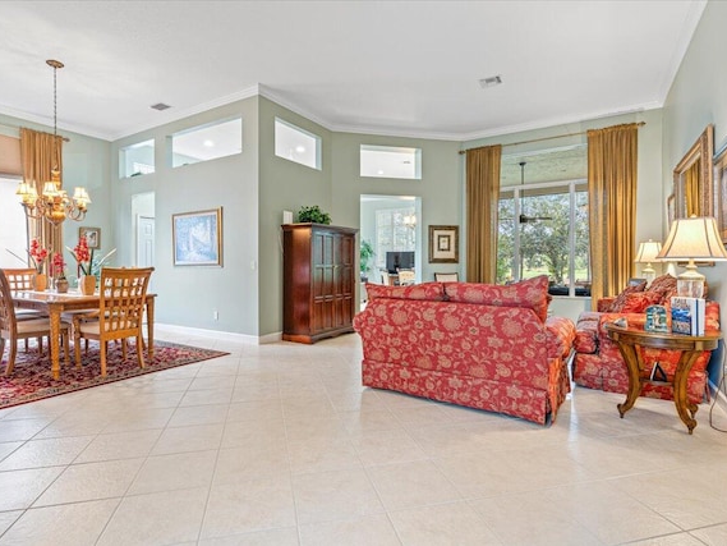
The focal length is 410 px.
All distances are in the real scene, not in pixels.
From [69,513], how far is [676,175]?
6.04m

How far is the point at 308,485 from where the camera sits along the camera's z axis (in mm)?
1990

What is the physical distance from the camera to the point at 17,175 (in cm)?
590

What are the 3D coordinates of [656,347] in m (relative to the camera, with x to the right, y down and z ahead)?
(1.90, 0.48, 2.71)

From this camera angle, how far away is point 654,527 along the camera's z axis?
172cm

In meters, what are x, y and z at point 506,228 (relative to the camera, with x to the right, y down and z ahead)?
(2.53, -0.79, 7.33)

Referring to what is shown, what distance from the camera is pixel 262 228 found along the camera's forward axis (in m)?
5.46

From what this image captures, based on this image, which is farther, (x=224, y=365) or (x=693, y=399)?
(x=224, y=365)

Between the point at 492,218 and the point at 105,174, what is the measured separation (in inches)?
266

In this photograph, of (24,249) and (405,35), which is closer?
(405,35)

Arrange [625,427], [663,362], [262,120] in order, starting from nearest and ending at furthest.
1. [625,427]
2. [663,362]
3. [262,120]

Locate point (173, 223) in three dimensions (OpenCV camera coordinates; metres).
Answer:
(-2.96, -0.77, 6.27)

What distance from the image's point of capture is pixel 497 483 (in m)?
2.03

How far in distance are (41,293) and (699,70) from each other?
7.07 metres

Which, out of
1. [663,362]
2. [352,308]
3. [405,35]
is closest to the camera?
[663,362]

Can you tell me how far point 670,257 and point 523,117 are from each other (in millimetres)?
4378

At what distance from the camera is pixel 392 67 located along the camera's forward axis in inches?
190

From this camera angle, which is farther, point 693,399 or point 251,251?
point 251,251

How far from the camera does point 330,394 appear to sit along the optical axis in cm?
341

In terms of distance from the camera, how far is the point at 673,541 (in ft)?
5.38

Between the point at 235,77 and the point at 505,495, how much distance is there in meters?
5.17

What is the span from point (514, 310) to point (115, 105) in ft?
19.9

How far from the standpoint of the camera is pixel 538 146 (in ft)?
22.0
